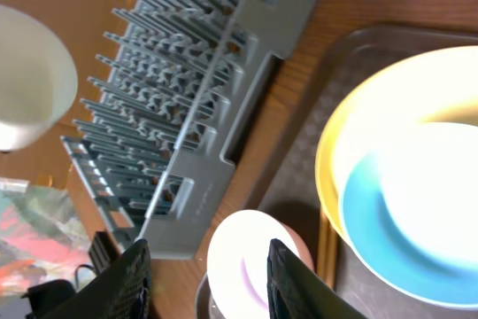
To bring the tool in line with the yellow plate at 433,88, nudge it right.
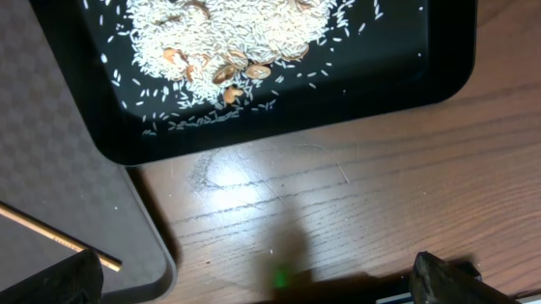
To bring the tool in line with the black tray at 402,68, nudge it right.
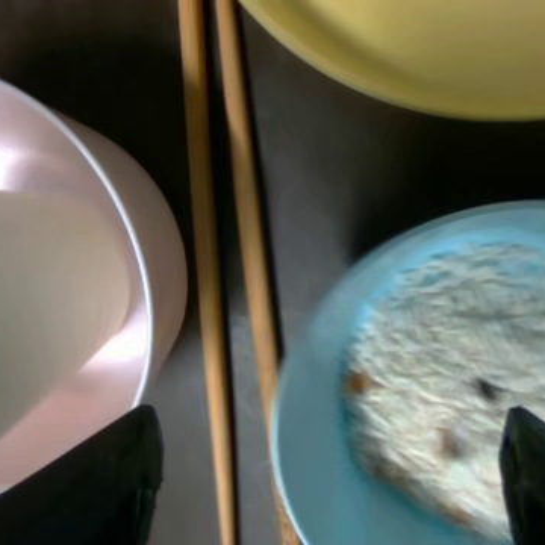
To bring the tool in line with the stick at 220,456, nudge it left.
